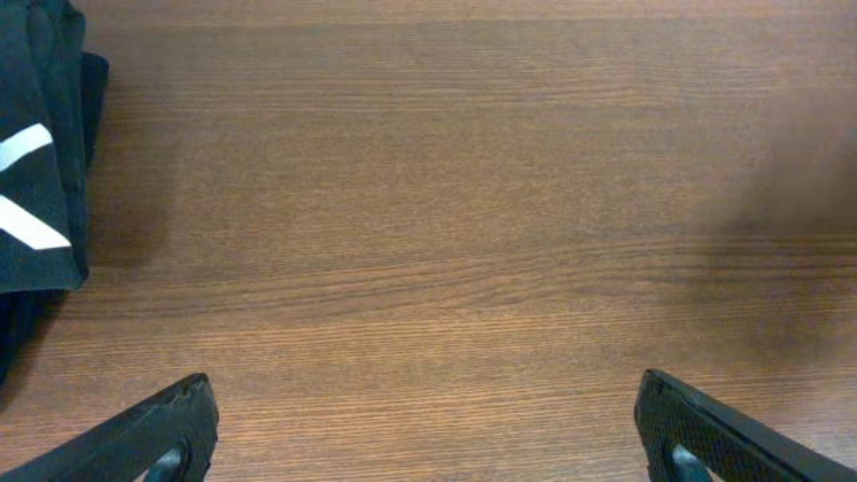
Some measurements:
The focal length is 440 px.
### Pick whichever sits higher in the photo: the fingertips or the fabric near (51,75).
The fabric near (51,75).

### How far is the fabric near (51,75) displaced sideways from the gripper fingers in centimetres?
Left by 25.3 centimeters.

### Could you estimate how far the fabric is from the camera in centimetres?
~28.7 centimeters.

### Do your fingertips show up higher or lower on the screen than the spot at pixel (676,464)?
Higher.

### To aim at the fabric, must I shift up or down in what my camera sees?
Up.

